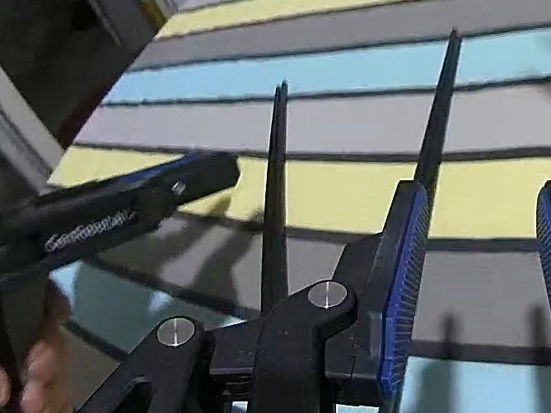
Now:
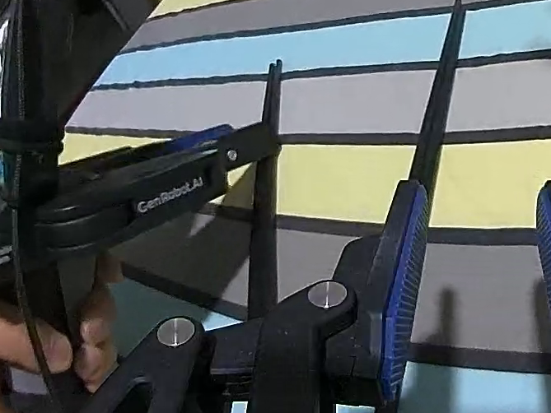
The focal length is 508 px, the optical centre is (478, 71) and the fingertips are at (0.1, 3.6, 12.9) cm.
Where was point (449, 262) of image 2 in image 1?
[447, 270]
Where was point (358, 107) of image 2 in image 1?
[360, 128]
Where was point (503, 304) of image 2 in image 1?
[500, 310]
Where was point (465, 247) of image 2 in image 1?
[463, 255]
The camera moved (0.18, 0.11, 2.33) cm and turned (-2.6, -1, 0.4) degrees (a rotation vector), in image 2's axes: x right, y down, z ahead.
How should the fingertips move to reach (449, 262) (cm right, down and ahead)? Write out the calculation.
In image 1: (447, 270)
Lens distortion: too large to triangulate
Estimated depth ~ 18.9 cm
Right of the camera ~ -1.1 cm
Down from the camera ~ 7.5 cm
Offset = (right, down, depth) - fingertips = (-1.1, 7.5, 18.9) - (0.1, 3.6, 12.9) = (-1.2, 3.9, 6.0) cm
If I closed now, would that point be between the fingertips? no
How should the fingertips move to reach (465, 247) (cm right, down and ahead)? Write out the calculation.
In image 1: (463, 255)
Lens distortion: too large to triangulate
Estimated depth ~ 19.3 cm
Right of the camera ~ -0.5 cm
Down from the camera ~ 7.0 cm
Offset = (right, down, depth) - fingertips = (-0.5, 7.0, 19.3) - (0.1, 3.6, 12.9) = (-0.6, 3.4, 6.4) cm
If I closed now, would that point be between the fingertips? no
